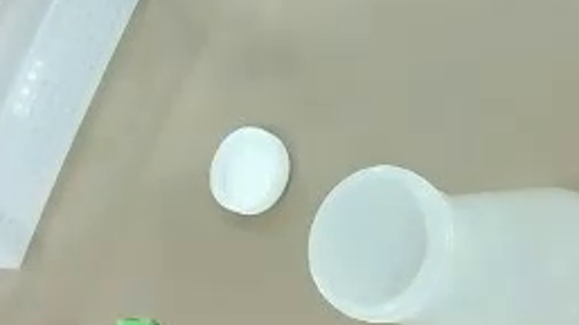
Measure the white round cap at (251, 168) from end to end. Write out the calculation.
Physical size ≈ 5.3 cm
Edges: (230, 211), (269, 133)
Size in the image = √((269 − 230)² + (211 − 133)²) = 87 px
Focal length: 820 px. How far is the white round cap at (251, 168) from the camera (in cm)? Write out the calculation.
Depth = focal length × physical size / size in the image = 820 × 5.3 / 87 = 50.0 cm
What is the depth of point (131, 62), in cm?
58.8
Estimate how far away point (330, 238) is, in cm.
25.0
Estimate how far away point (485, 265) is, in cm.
24.3
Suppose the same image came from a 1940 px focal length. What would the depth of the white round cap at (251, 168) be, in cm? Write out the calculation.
Depth = focal length × physical size / size in the image = 1940 × 5.3 / 87 = 118.2 cm
